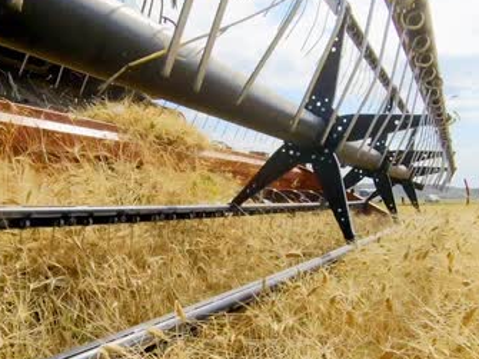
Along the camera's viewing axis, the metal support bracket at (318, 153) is 2.41 meters out.
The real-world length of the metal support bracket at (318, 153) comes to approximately 0.98 meters.
